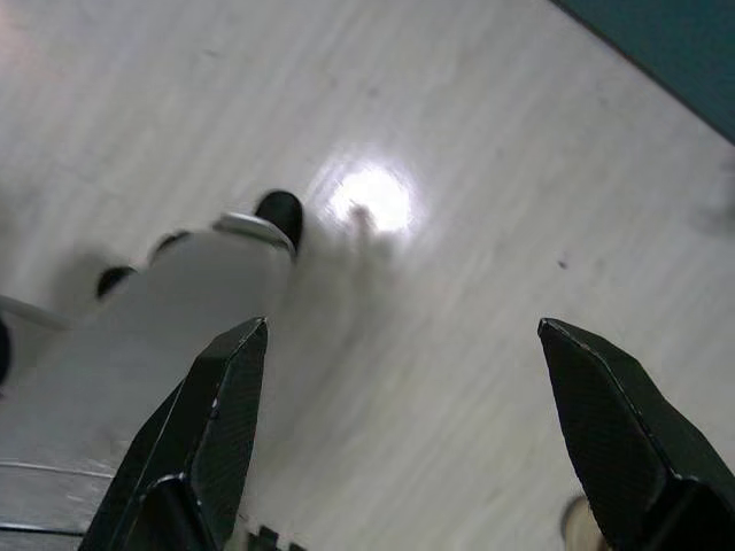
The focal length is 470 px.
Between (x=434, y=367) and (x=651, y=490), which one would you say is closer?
(x=651, y=490)

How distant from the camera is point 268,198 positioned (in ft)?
2.063

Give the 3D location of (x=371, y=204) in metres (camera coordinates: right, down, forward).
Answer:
(0.005, -0.090, 0.645)

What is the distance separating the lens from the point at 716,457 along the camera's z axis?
0.069 m

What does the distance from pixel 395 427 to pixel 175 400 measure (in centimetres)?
66.0

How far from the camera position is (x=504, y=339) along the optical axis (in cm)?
69.2

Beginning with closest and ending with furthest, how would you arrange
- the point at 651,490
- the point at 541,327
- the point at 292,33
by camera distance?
the point at 651,490
the point at 541,327
the point at 292,33

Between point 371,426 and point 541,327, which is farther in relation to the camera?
point 371,426

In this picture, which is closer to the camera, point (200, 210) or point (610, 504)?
point (610, 504)

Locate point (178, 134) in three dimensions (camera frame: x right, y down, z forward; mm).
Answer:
(-250, -179, 614)

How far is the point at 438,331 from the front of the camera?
68.1 cm

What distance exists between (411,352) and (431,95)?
0.362m

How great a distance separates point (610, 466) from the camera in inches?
3.14

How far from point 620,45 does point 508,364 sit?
0.459 m

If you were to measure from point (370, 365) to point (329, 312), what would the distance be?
0.100 m

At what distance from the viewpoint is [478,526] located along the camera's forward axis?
734 mm

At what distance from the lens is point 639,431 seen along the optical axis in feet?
0.239

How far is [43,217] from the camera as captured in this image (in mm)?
614

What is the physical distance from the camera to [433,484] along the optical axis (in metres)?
0.717

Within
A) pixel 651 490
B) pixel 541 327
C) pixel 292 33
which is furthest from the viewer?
pixel 292 33

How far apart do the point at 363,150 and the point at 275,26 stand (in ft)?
0.632

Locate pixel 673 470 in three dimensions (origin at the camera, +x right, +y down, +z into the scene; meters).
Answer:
(0.043, 0.028, 0.066)

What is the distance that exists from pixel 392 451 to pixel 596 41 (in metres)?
0.650
